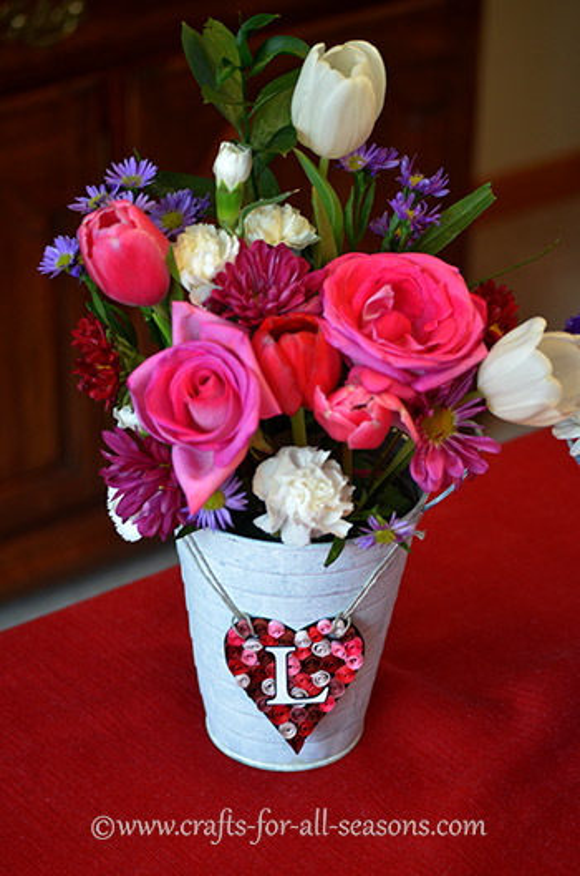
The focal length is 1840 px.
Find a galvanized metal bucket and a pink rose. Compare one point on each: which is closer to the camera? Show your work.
Galvanized metal bucket: at (297, 608), depth ~ 107.1 cm
Pink rose: at (203, 399), depth ~ 95.1 cm
Comparison: 95.1 < 107.1
Answer: pink rose
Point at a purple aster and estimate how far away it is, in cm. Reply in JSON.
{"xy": [449, 437], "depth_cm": 100.5}
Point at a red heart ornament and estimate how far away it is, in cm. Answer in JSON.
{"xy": [294, 671], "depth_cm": 108.7}
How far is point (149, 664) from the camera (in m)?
1.221
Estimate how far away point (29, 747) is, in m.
1.144
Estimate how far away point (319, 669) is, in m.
1.092
